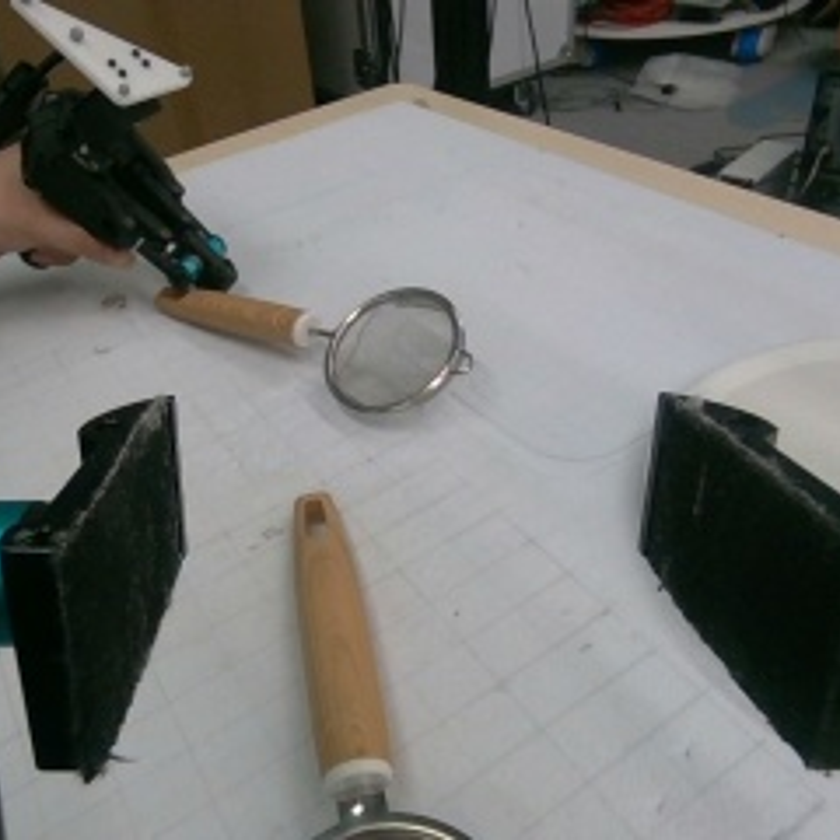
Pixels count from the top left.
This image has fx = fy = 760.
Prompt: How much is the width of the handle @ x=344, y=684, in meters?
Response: 0.020

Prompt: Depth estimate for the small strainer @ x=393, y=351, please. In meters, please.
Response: 0.384

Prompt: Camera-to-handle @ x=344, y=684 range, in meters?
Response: 0.231

